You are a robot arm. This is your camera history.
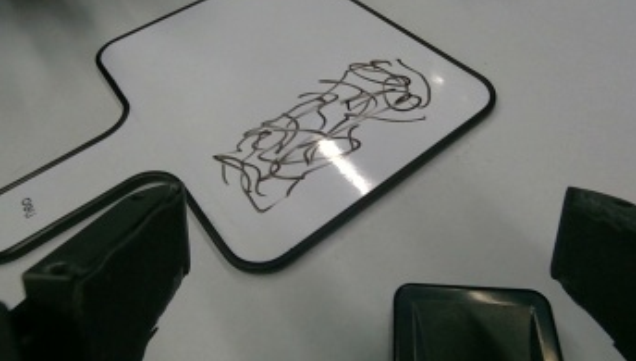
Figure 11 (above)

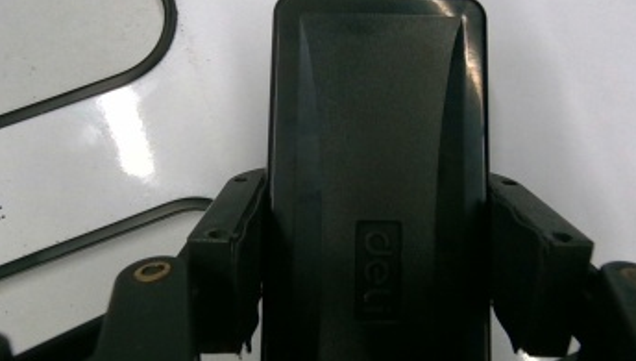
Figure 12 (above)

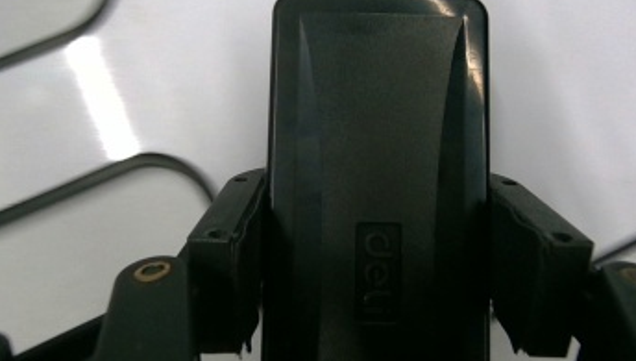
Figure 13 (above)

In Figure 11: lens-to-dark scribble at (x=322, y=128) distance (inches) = 8.0
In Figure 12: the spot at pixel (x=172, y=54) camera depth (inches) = 4.6
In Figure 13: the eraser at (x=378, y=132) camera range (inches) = 3.0
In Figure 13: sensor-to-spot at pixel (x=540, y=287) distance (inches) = 2.5
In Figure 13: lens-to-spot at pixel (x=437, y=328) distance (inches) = 2.9
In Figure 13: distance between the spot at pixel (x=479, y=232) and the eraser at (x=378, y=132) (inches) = 1.1
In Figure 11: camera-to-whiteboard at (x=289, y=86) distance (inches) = 8.9
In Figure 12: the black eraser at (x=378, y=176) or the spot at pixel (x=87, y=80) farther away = spot at pixel (x=87, y=80)
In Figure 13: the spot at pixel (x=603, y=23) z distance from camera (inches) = 4.8
